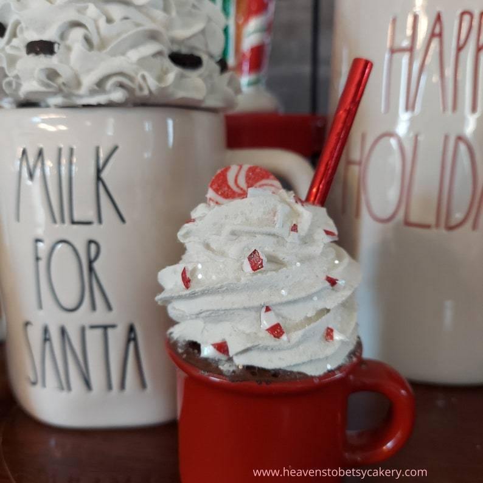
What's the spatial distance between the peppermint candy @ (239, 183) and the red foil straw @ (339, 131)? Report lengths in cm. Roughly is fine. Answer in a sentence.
The red foil straw @ (339, 131) lies at a distance from the peppermint candy @ (239, 183) of about 4 cm.
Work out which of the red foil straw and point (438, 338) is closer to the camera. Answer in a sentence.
Checking the red foil straw against point (438, 338), the one with less depth is the red foil straw.
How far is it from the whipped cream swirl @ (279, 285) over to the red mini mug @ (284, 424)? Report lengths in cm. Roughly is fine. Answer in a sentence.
The vector from the whipped cream swirl @ (279, 285) to the red mini mug @ (284, 424) has a length of 4 cm.
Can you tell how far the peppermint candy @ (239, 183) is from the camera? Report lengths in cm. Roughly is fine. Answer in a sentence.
The peppermint candy @ (239, 183) sits 26 cm from the camera.
